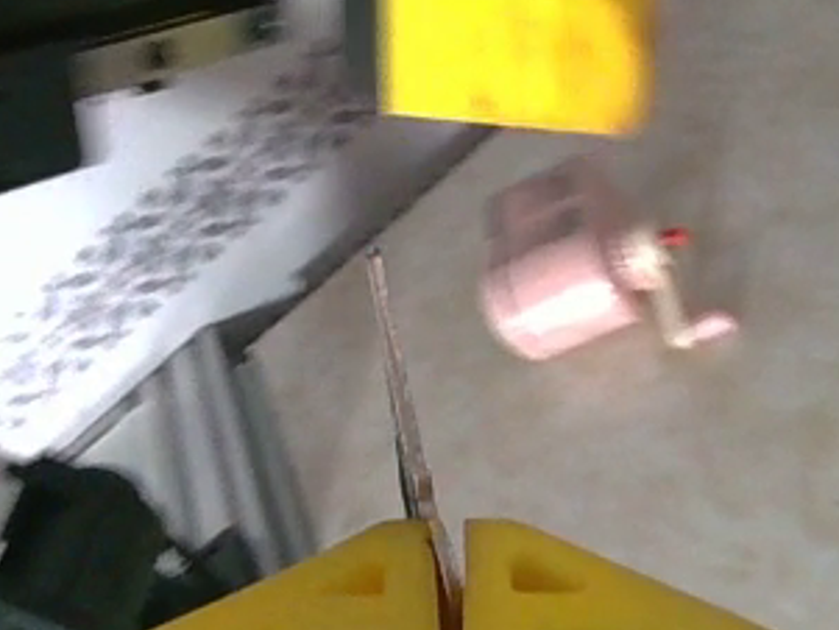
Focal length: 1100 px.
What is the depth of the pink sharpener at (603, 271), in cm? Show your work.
True span ≈ 8.5 cm
Edges: (593, 161), (610, 336)
Span in pixels = sqrt((610 - 593)^2 + (336 - 161)^2) = 176 px
Depth = focal length * true span / span in pixels = 1100 * 8.5 / 176 = 53.1 cm
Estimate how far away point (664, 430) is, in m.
0.46
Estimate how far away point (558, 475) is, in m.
0.48
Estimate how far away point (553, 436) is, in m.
0.50
